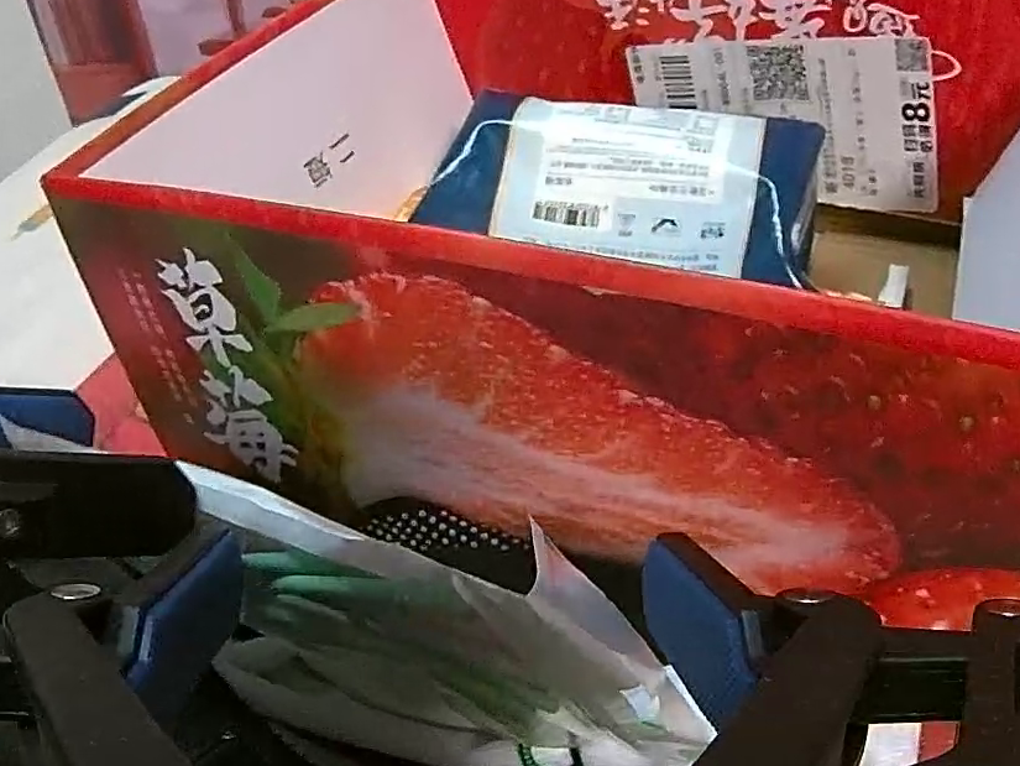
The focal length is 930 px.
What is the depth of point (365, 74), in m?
0.382
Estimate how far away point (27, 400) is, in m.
0.200
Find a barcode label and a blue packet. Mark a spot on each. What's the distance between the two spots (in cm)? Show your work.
Barcode label: at (547, 212), depth ≈ 32.3 cm
Blue packet: at (684, 189), depth ≈ 31.3 cm
Difference in the image plane ≈ 4.8 cm
Depth difference = 32.3 - 31.3 = 1.0 cm
Straight-line distance = √(difference in the image plane² + depth difference²) = √(4.8² + 1.0²) = 4.9 cm
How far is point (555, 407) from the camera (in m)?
0.206
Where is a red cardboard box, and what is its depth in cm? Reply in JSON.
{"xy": [319, 345], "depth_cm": 23.4}
